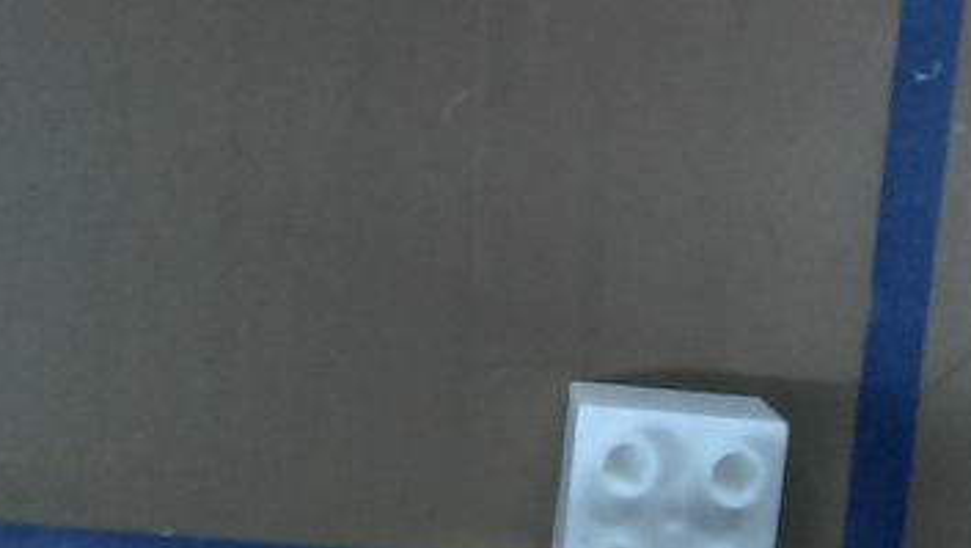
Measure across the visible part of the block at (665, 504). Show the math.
Actual size ≈ 3.2 cm
Endpoints: (563, 495), (777, 515)
Size in the image = sqrt((777 - 563)^2 + (515 - 495)^2) = 215 px
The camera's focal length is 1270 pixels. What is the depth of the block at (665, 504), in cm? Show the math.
Depth = focal length * actual size / size in the image = 1270 * 3.2 / 215 = 18.9 cm
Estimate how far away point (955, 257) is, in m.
0.21
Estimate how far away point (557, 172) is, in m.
0.20
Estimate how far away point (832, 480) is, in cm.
21.0
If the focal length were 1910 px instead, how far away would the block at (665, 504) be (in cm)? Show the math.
Depth = focal length * actual size / size in the image = 1910 * 3.2 / 215 = 28.4 cm
